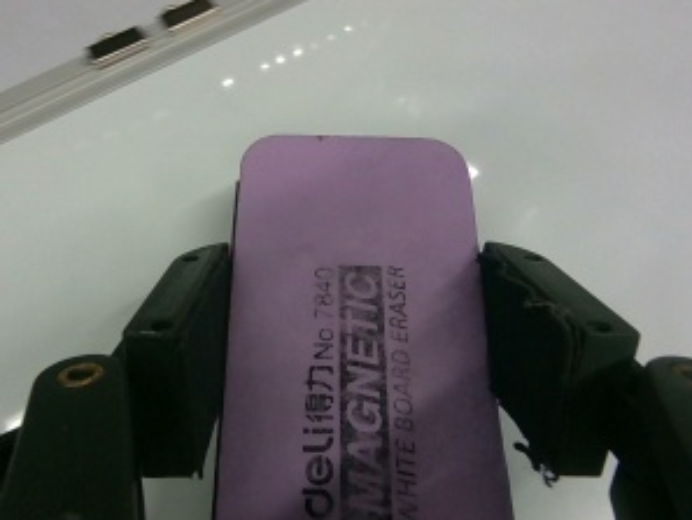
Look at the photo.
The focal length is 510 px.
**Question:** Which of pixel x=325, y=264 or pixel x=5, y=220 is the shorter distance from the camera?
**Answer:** pixel x=325, y=264

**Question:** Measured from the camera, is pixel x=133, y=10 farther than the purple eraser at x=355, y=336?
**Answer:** yes

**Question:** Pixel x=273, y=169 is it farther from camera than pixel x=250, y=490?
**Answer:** yes

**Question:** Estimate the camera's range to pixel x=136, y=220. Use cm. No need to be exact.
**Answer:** 14 cm

